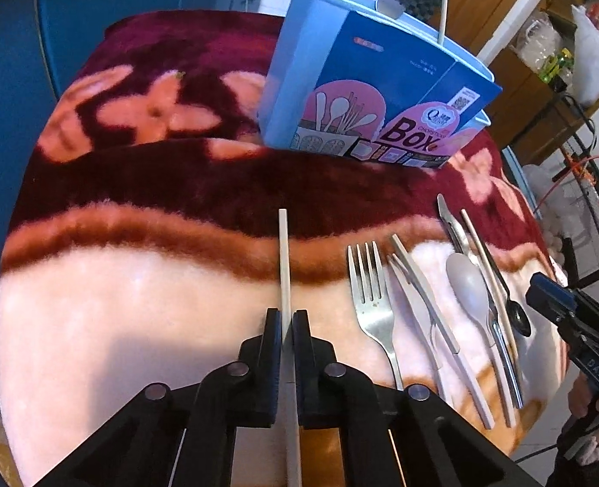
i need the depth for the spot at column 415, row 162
212 mm
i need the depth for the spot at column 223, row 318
119 mm
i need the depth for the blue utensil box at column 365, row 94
132 mm
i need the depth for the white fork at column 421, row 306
146 mm
